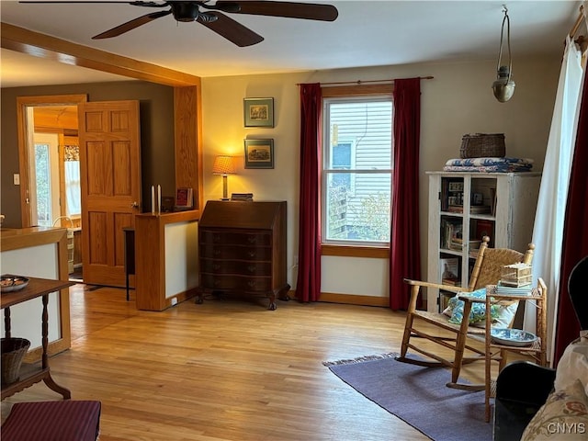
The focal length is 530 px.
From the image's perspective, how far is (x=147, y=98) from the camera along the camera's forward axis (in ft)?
19.6

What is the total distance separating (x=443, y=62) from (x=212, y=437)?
377 centimetres

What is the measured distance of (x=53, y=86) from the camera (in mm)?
6332

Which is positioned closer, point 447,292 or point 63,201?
point 447,292

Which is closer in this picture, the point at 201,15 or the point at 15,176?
the point at 201,15

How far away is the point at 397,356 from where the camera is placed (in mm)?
3875

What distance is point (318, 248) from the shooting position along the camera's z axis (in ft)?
17.6

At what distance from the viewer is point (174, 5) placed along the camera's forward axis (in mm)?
2273

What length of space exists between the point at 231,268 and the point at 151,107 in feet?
6.96

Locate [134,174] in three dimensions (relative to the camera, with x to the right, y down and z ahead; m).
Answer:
(-1.79, -0.52, 5.98)

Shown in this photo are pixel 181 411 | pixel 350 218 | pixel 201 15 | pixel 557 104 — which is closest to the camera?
pixel 201 15

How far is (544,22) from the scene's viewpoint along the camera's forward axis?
137 inches

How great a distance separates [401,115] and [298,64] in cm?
107

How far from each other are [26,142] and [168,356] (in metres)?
4.05

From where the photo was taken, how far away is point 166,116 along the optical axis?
5.92 metres

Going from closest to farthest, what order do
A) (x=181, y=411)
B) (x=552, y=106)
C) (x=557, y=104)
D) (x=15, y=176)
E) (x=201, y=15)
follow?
1. (x=201, y=15)
2. (x=181, y=411)
3. (x=557, y=104)
4. (x=552, y=106)
5. (x=15, y=176)

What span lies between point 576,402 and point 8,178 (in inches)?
268

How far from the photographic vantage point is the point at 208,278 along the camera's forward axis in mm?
5316

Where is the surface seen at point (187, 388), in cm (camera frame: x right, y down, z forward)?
(-66, 105, 332)

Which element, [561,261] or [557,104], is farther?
[557,104]

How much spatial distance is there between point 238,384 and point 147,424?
26.5 inches

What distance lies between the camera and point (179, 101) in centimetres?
569

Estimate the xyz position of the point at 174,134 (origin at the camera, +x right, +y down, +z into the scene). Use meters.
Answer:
(-1.32, -0.95, 5.88)
